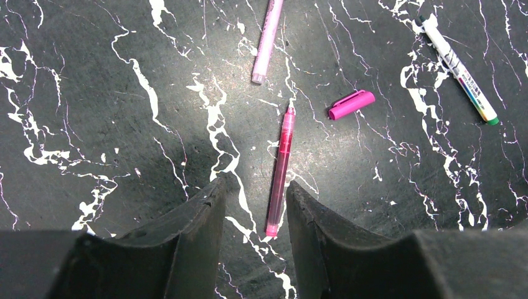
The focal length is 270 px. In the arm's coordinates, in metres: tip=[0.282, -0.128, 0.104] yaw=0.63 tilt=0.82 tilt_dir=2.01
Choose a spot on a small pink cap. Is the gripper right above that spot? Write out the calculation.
Small pink cap: at (360, 99)
Where the gripper would land: (237, 164)
Offset right in the picture ≈ 0.108 m
Offset up in the picture ≈ 0.057 m
Picture right, in the arm's axes = (cos(yaw), sin(yaw)) = (cos(0.63), sin(0.63)) = (0.808, 0.589)
Picture up, in the arm's axes = (-sin(yaw), cos(yaw)) = (-0.589, 0.808)
Move = offset right × picture right + offset up × picture up = 0.108 × (0.808, 0.589) + 0.057 × (-0.589, 0.808) = (0.054, 0.110) m
Goal = tip + move = (0.282, -0.128) + (0.054, 0.110) = (0.336, -0.018) m
Length of the move = √(0.054² + 0.110²) = 0.123 m
Lined up (within 0.02 m)? 0.123 ≥ 0.02, so no
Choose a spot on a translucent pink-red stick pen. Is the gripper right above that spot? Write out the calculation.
Translucent pink-red stick pen: at (286, 133)
Where the gripper would land: (237, 164)
Offset right in the picture ≈ 0.042 m
Offset up in the picture ≈ 0.027 m
Picture right, in the arm's axes = (cos(yaw), sin(yaw)) = (cos(0.63), sin(0.63)) = (0.808, 0.589)
Picture up, in the arm's axes = (-sin(yaw), cos(yaw)) = (-0.589, 0.808)
Move = offset right × picture right + offset up × picture up = 0.042 × (0.808, 0.589) + 0.027 × (-0.589, 0.808) = (0.018, 0.047) m
Goal = tip + move = (0.282, -0.128) + (0.018, 0.047) = (0.300, -0.081) m
Length of the move = √(0.018² + 0.047²) = 0.050 m
Lined up (within 0.02 m)? 0.050 ≥ 0.02, so no
